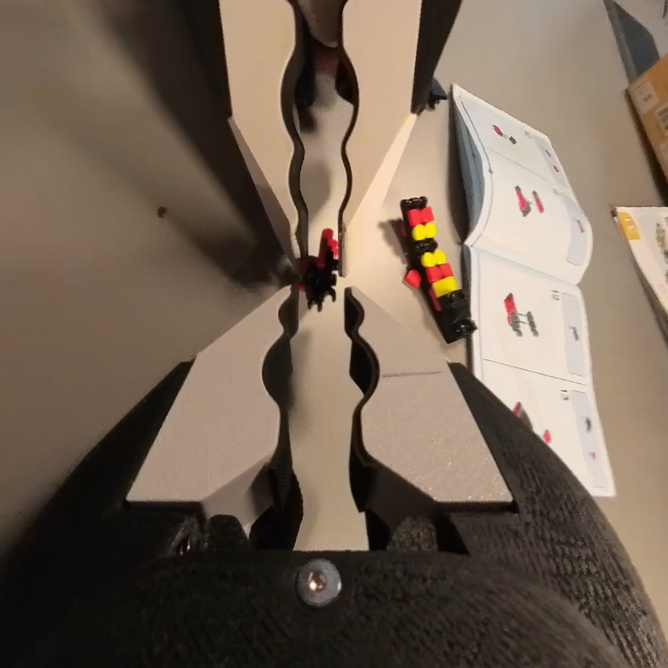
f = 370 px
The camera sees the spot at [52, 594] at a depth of 0.052 m.
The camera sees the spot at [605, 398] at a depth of 0.249 m.
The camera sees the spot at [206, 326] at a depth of 0.143 m.
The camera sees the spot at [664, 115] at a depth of 0.384 m.
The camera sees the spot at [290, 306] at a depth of 0.122 m.
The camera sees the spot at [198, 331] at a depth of 0.141 m.
